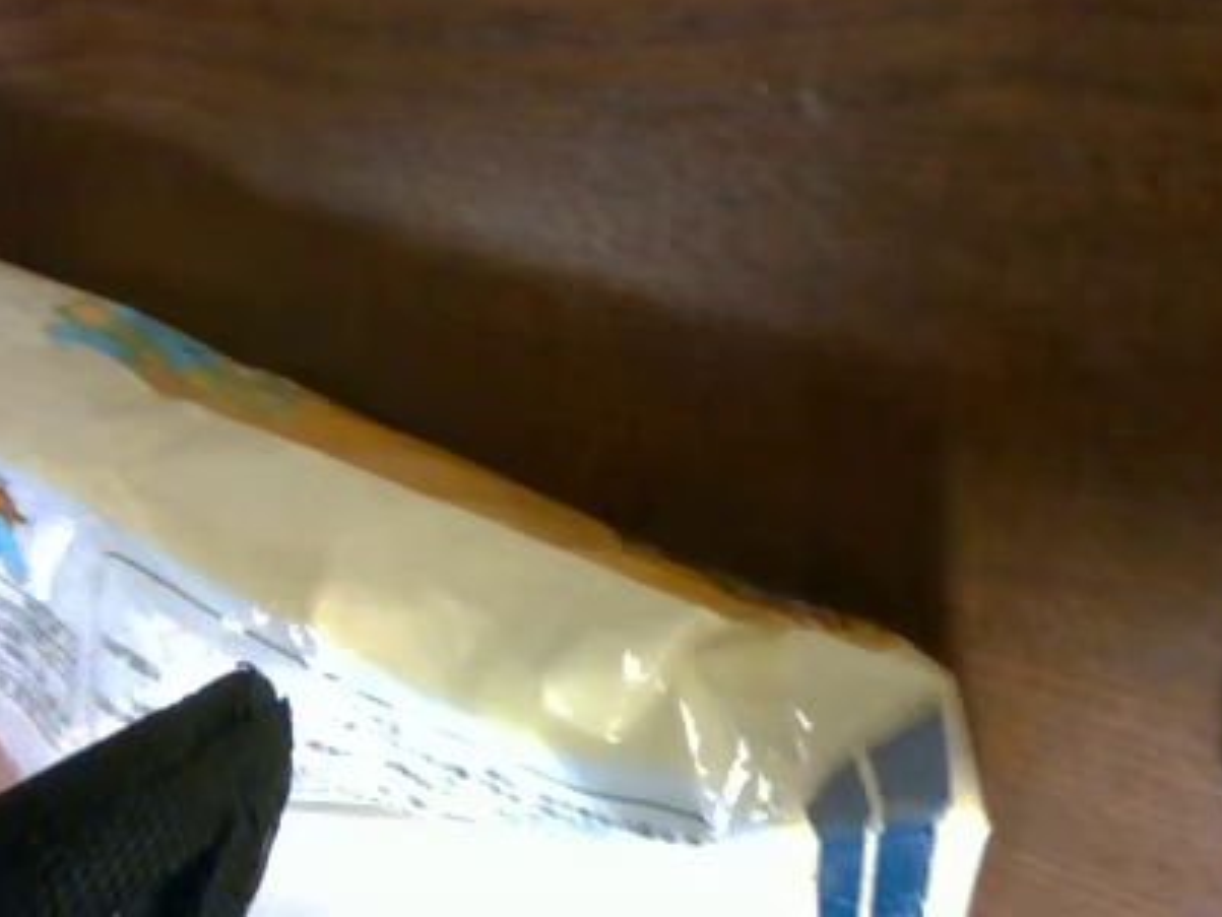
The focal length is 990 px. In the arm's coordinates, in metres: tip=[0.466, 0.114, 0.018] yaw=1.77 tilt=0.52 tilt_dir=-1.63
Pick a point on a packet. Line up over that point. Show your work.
Packet: pixel (607, 738)
Spot straight below the gripper: (774, 708)
Gap right in the image ≈ -0.015 m
Gap up in the image ≈ -0.004 m
Image right, in the arm's axes = (cos(yaw), sin(yaw)) = (cos(1.77), sin(1.77)) = (-0.198, 0.980)
Image up, in the arm's axes = (-sin(yaw), cos(yaw)) = (-0.980, -0.198)
Move = gap right × image right + gap up × image up = -0.015 × (-0.198, 0.980) + (-0.004) × (-0.980, -0.198) = (0.007, -0.014) m
Target = tip + move = (0.466, 0.114) + (0.007, -0.014) = (0.473, 0.100) m
Length of the move = √(0.007² + (-0.014)²) = 0.016 m
Already lined up (within 0.02 m)? 0.016 < 0.02, so yes
